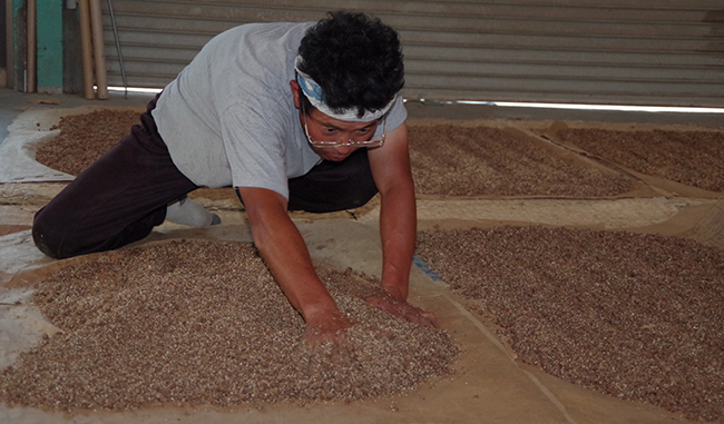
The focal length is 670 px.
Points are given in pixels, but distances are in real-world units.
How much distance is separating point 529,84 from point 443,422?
460 cm

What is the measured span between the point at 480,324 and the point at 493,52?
13.0ft

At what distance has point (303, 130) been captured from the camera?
1.96 m

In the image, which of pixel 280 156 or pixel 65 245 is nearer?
pixel 280 156

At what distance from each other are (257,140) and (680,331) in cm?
142

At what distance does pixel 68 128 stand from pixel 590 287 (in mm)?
3194

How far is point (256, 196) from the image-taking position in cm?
173

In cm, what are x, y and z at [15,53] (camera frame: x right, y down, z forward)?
(-261, -119, 508)

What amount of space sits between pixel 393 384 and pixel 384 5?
4248 millimetres

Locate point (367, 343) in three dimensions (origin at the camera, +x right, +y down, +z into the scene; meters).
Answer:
(0.01, 0.34, 1.76)

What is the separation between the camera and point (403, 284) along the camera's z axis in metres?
2.10

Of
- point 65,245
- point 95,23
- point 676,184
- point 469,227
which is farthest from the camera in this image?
point 95,23

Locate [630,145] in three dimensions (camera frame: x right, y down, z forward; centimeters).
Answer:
(184, -46, 463)

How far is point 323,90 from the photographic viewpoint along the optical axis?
5.38ft

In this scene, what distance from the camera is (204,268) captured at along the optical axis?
2297mm

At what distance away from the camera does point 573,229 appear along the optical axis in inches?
119

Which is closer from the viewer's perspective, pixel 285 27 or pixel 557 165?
pixel 285 27

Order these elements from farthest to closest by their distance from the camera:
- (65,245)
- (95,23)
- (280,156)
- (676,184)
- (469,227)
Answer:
(95,23) → (676,184) → (469,227) → (65,245) → (280,156)

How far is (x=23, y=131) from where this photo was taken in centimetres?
396

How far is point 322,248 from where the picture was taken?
267cm

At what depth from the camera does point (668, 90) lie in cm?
589

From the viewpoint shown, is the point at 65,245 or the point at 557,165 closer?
the point at 65,245

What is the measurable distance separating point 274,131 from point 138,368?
2.29 feet
